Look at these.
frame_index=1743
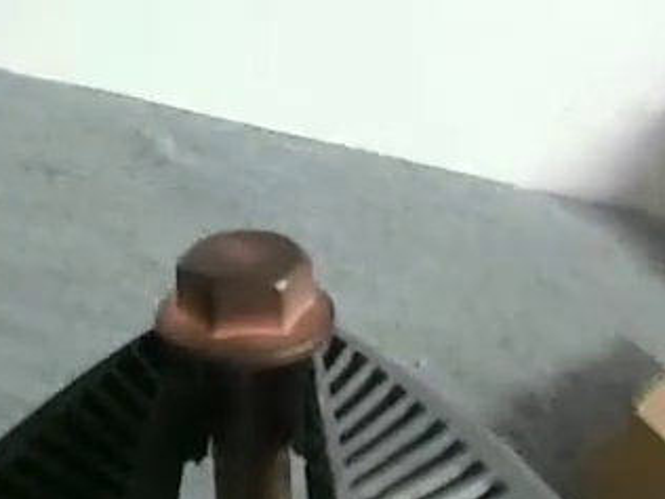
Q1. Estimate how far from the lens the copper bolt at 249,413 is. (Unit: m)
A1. 0.111 m

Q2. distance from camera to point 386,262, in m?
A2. 0.446 m

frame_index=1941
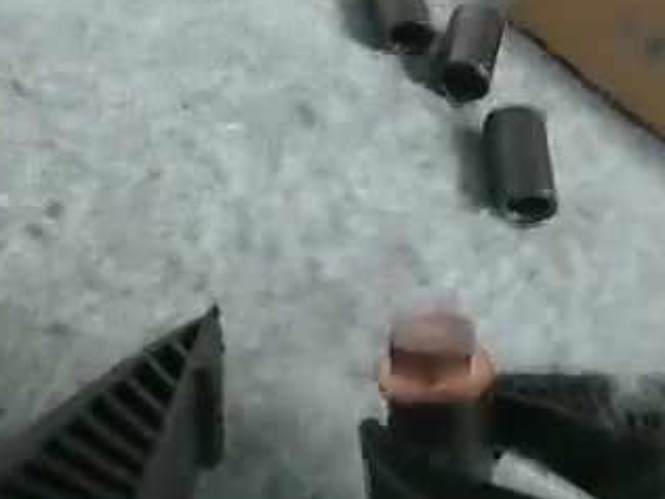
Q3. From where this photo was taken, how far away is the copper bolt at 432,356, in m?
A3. 0.161 m

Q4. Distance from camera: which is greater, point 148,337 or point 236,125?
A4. Point 236,125

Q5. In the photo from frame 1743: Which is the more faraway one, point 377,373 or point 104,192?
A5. Point 104,192

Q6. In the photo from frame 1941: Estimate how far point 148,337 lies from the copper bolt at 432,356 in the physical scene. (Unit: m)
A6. 0.073 m

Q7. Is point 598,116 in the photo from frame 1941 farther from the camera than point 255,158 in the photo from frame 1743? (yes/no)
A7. No

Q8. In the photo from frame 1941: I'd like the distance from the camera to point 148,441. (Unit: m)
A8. 0.107 m

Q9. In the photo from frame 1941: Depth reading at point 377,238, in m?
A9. 0.248 m

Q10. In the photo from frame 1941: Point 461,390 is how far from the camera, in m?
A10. 0.162 m

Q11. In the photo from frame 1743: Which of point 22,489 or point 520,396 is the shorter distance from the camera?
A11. Point 22,489

